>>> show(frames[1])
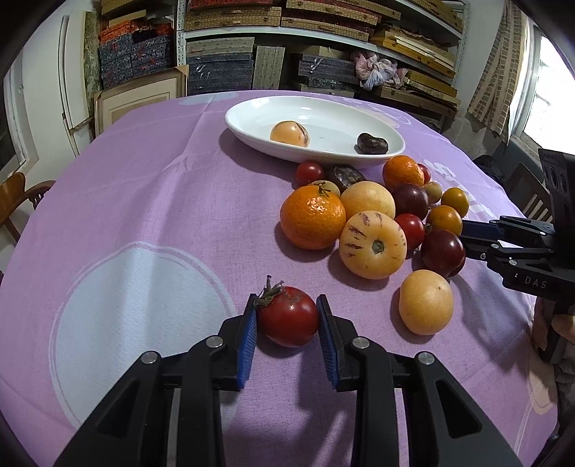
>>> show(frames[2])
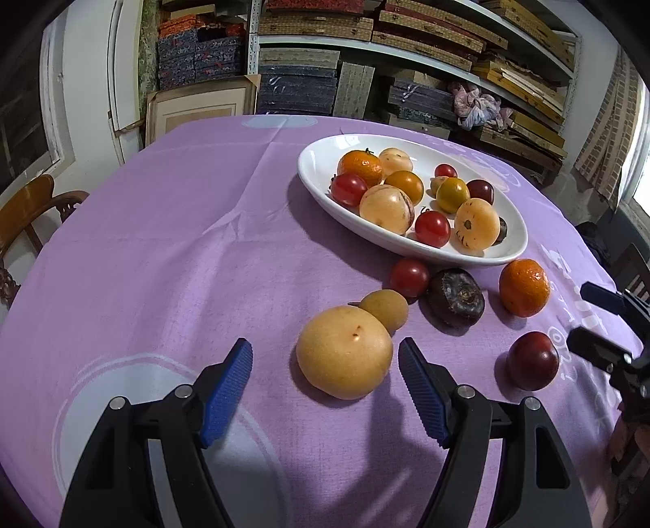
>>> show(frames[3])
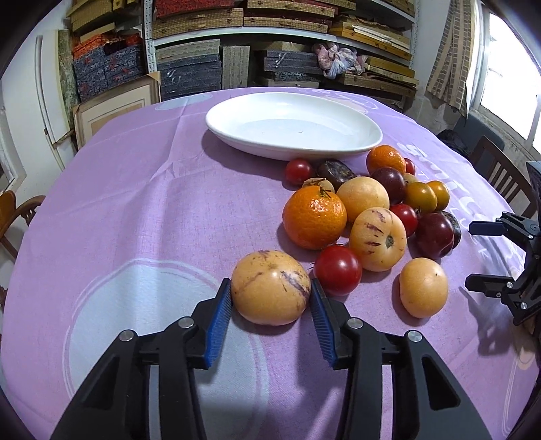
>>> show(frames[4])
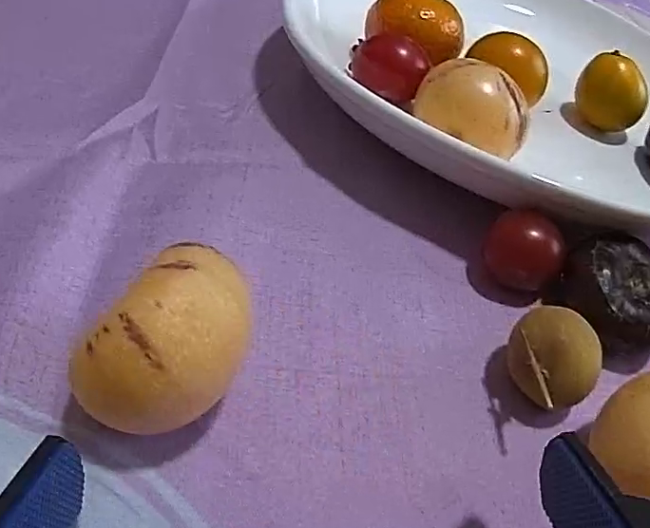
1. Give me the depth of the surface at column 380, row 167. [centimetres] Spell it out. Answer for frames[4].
twenty-three centimetres
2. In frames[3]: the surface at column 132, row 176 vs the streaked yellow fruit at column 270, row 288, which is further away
the surface at column 132, row 176
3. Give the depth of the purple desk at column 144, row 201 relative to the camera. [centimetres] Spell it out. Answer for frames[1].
eighteen centimetres
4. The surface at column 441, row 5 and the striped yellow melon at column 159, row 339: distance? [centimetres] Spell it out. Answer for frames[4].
twenty-one centimetres
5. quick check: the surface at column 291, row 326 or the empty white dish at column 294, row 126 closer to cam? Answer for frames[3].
the surface at column 291, row 326
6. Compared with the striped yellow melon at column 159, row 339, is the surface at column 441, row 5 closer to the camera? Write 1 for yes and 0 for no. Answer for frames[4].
0
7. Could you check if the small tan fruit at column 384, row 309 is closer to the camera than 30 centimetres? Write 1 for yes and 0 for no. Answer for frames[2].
1
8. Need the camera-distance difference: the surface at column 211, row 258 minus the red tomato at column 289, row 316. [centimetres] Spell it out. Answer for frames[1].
five centimetres
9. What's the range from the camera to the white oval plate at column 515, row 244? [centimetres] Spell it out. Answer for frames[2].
nineteen centimetres
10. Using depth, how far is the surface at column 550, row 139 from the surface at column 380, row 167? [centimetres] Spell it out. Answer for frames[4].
nine centimetres
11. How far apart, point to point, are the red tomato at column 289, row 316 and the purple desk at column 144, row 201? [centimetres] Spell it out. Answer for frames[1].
eighteen centimetres
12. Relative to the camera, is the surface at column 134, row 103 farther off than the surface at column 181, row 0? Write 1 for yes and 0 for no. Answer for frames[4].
0
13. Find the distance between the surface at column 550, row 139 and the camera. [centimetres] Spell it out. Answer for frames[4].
twenty-five centimetres
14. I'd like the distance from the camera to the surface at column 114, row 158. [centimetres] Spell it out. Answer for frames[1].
twenty-five centimetres
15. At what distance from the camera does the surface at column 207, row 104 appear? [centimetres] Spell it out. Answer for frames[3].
forty-two centimetres
